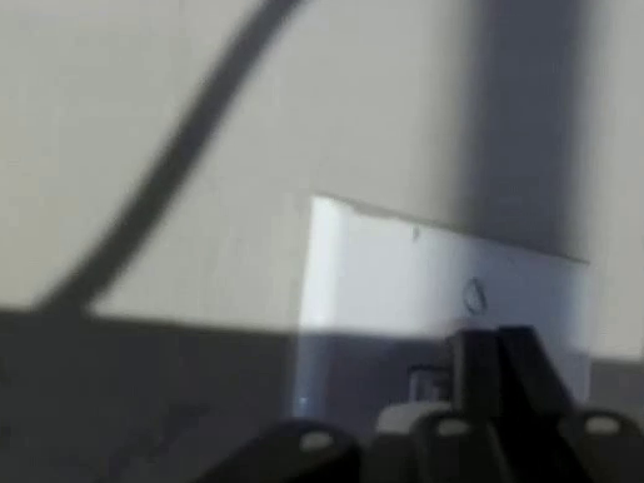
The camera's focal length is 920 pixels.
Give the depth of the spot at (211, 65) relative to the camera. roughly 15.2 centimeters
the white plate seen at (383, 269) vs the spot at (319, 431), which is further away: the white plate seen at (383, 269)
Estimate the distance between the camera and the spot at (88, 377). roughly 13.5 centimeters
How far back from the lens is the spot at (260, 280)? roughly 15.4 centimeters
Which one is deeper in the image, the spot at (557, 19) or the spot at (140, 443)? the spot at (557, 19)
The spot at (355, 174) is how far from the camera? roughly 16.9 centimeters
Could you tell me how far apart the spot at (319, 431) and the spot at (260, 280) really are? roughly 3.8 centimeters
